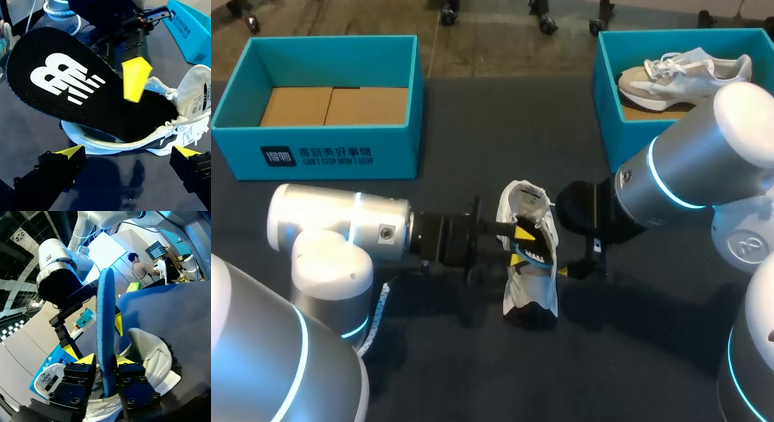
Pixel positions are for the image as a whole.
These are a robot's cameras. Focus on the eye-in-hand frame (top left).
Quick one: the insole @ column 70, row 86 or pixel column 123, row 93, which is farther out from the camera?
pixel column 123, row 93

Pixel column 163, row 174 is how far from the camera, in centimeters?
19.2 centimeters

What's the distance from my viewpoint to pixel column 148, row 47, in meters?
0.341 meters

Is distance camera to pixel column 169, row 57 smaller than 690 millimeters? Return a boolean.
true

